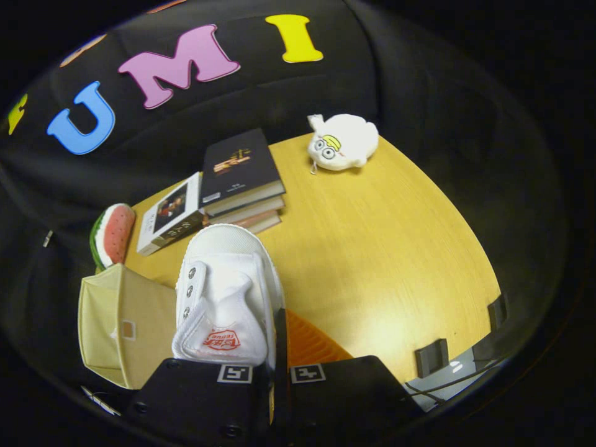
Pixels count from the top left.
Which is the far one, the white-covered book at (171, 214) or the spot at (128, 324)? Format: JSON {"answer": "white-covered book at (171, 214)"}
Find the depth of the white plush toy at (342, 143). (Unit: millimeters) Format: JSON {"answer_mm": 436}
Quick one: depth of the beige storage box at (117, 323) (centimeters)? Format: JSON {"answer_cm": 17.2}
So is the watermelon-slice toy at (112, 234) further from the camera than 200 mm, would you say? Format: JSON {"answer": true}
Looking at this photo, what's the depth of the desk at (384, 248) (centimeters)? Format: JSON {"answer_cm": 35.1}
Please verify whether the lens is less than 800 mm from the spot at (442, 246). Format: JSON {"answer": true}
